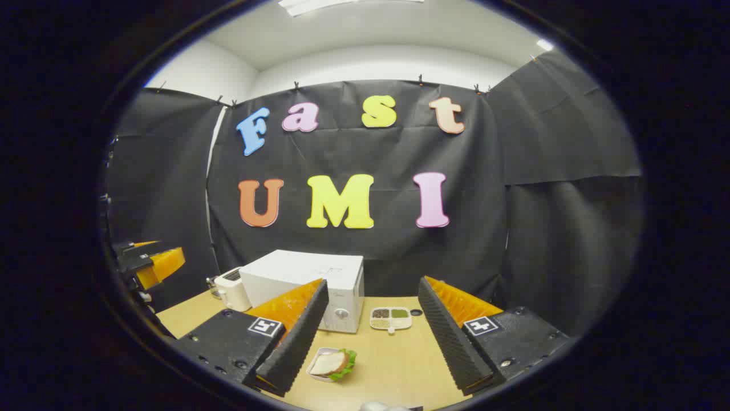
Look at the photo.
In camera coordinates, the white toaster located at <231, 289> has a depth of 47 centimetres.
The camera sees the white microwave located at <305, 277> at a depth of 52 centimetres.
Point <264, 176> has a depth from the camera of 92 centimetres.
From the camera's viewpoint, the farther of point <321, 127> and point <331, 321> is point <321, 127>.
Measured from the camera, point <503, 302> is 67 centimetres away.
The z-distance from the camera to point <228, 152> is 91 centimetres.
